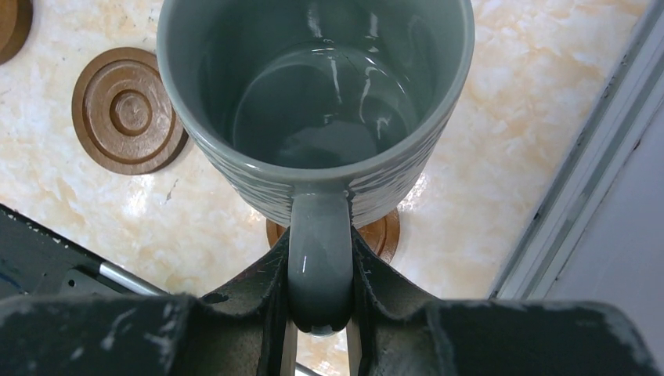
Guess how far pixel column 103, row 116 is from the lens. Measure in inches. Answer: 12 inches
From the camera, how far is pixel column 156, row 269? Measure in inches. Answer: 12 inches
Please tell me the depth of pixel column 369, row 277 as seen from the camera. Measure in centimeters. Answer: 9 centimeters
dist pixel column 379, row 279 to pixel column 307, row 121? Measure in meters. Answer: 0.09 meters
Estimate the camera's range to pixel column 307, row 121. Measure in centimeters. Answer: 16 centimeters
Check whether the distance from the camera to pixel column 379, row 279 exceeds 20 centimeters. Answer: No
